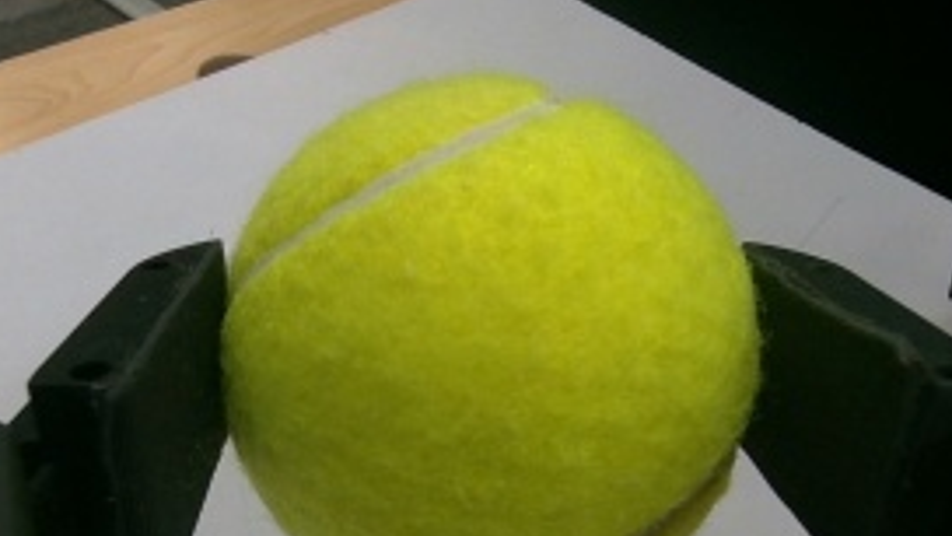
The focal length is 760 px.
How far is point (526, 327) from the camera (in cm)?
7.8
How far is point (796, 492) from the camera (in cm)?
9.7
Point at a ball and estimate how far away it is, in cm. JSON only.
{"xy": [491, 348], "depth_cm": 7.8}
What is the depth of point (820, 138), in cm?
50.0
